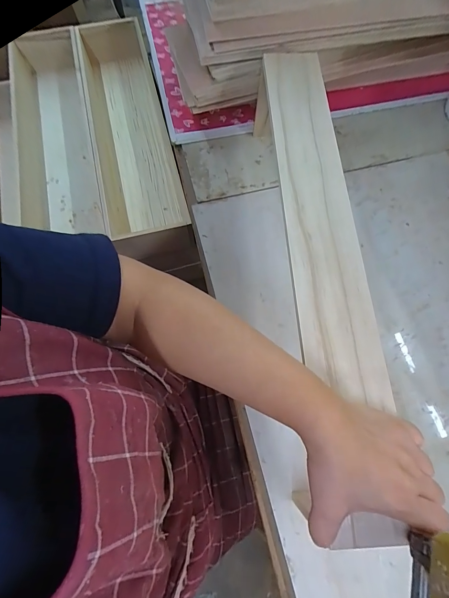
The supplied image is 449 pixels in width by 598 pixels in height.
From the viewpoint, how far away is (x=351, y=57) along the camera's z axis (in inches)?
19.37

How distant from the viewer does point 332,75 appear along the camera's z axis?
0.517 meters

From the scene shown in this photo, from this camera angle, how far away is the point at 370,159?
1.716ft

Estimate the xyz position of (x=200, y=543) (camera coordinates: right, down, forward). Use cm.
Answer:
(-2.6, 27.0, 33.6)

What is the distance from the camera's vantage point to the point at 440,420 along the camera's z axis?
1.277 feet

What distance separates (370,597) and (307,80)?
633 mm

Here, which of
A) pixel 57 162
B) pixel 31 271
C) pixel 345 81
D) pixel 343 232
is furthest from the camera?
pixel 57 162

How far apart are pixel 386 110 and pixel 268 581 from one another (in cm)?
120.0

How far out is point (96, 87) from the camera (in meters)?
0.733

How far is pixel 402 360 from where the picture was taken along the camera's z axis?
414 millimetres

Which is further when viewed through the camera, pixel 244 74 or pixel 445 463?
pixel 244 74

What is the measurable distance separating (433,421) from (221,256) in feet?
1.186

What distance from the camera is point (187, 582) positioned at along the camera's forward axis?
33.0cm

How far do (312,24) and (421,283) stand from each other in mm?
395

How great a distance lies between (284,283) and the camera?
44.3 centimetres

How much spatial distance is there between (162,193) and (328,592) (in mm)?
655

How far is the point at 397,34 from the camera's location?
0.464 metres

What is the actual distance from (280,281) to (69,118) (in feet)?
2.153

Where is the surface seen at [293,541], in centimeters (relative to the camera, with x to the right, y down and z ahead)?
(7.8, 27.6, 34.5)

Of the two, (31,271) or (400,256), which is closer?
(31,271)

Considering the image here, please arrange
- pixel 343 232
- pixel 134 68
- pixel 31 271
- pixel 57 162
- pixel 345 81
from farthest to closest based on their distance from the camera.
pixel 134 68, pixel 57 162, pixel 345 81, pixel 343 232, pixel 31 271

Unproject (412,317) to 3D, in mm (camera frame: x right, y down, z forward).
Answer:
(266, 27, 432)

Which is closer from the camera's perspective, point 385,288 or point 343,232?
point 343,232
